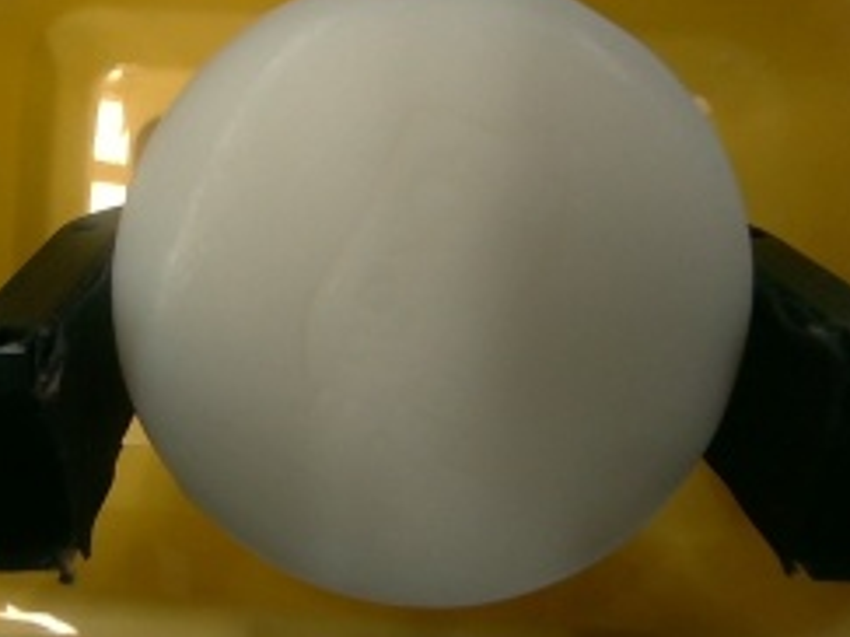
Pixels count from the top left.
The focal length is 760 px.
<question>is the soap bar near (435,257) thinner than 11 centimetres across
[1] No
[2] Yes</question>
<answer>[2] Yes</answer>
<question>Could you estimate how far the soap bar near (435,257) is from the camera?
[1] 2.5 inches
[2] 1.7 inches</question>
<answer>[1] 2.5 inches</answer>
